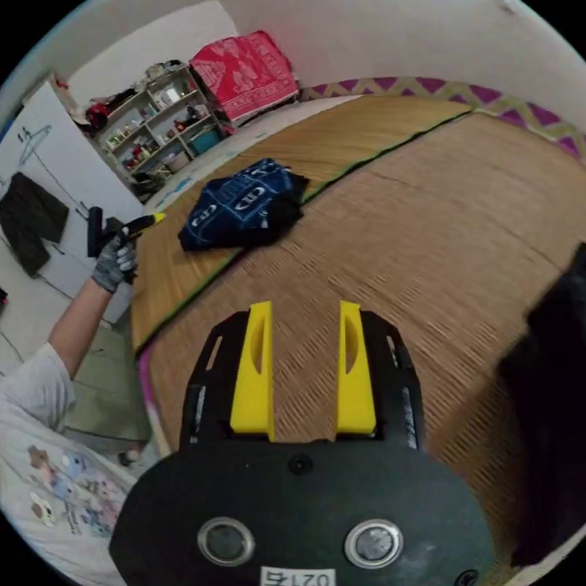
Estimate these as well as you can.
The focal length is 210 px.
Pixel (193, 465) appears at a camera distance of 4.1 centimeters.
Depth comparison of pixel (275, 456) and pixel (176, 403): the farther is pixel (176, 403).
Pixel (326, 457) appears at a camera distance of 4.3 centimeters.
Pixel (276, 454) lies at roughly 4.4 centimeters from the camera.
